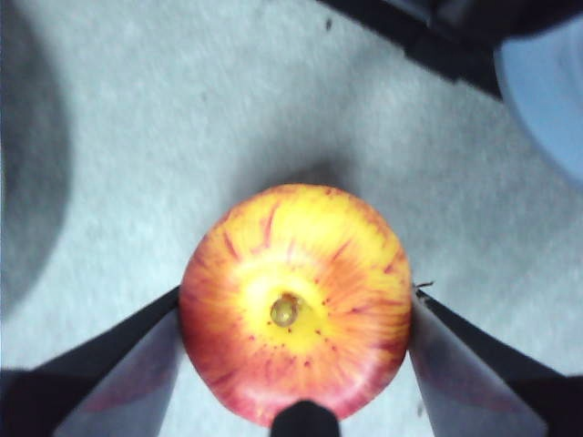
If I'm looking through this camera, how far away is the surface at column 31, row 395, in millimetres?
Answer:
61 mm
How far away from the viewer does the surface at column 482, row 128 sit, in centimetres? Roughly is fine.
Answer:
17 cm
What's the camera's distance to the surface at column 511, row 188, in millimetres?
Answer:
172 mm
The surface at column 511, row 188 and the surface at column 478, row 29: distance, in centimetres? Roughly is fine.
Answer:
7 cm
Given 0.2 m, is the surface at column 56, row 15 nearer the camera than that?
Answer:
Yes
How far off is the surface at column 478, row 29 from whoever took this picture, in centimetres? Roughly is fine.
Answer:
14 cm
